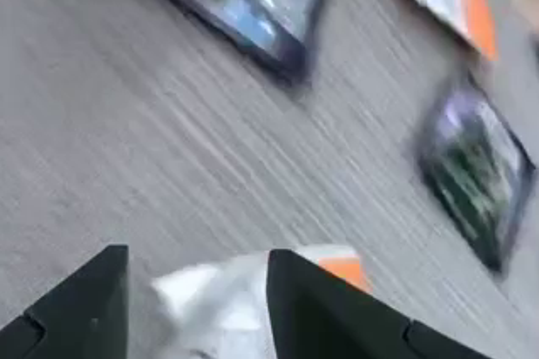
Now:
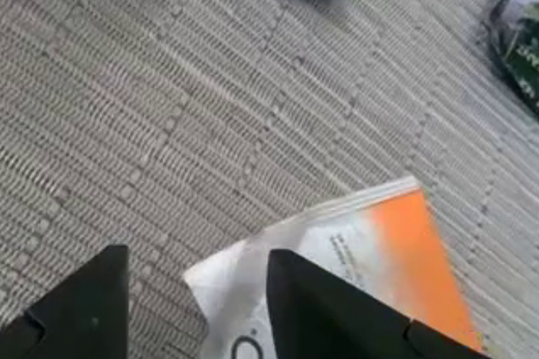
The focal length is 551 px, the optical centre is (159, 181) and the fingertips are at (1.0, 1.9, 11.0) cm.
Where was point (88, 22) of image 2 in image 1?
[109, 67]
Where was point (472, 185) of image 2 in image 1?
[400, 267]
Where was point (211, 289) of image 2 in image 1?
[184, 302]
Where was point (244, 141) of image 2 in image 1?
[223, 190]
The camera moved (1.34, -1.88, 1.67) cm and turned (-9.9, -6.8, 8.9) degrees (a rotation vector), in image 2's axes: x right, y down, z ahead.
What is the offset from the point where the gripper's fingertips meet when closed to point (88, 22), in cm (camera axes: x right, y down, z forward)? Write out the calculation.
Same point in image 1: (109, 67)
Lens distortion: small
Corrected for the turn = (109, 67) rotated by (9.9, 6.8, -8.9) degrees = (148, -31)
Parallax in x = 148 - 88 = 60 px
Pixels from centre = 148 - 159 = -11 px
Depth = (focal length * move right - pixels from centre * move ahead) / parallax = (551 * 1.34 - (-11) * 1.67) / 60 = (738.34 - (-18.37)) / 60 = 756.71 / 60 = 12.6 cm
Right of the camera = (x - centre x) * depth / focal length = (88 - 159) * 12.6 / 551 = -1.6 cm
Down from the camera = (y - centre y) * depth / focal length = (22 - 181) * 12.6 / 551 = -3.6 cm
Offset = (right, down, depth) - fingertips = (-1.6, -3.6, 12.6) - (1.0, 1.9, 11.0) = (-2.6, -5.5, 1.6) cm
Is that point where the fingertips would close? no
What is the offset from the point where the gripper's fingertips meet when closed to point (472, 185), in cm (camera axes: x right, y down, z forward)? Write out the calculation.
Same point in image 1: (400, 267)
Lens distortion: small
Corrected for the turn = (400, 267) rotated by (9.9, 6.8, -8.9) degrees = (484, 128)
Parallax in y = 128 - 185 = -57 px
Pixels from centre = 128 - 181 = -53 px
Depth = (focal length * move down - pixels from centre * move ahead) / parallax = (551 * (-1.88) - (-53) * 1.67) / (-57) = (-1035.88 - (-88.51)) / (-57) = -947.37 / (-57) = 16.6 cm
Right of the camera = (x - centre x) * depth / focal length = (472 - 159) * 16.6 / 551 = 9.4 cm
Down from the camera = (y - centre y) * depth / focal length = (185 - 181) * 16.6 / 551 = 0.1 cm
Offset = (right, down, depth) - fingertips = (9.4, 0.1, 16.6) - (1.0, 1.9, 11.0) = (8.4, -1.8, 5.6) cm
Is that point where the fingertips would close? no
